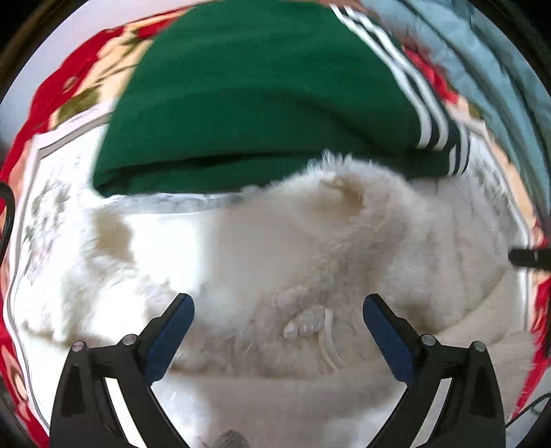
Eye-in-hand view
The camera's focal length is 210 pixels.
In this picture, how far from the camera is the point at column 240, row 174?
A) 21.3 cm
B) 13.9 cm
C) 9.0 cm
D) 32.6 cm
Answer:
B
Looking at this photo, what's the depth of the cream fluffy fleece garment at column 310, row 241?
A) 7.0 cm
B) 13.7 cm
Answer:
B
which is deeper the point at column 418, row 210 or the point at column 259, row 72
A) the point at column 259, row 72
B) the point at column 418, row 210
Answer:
B
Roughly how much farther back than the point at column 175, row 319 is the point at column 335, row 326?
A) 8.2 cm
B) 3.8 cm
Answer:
B
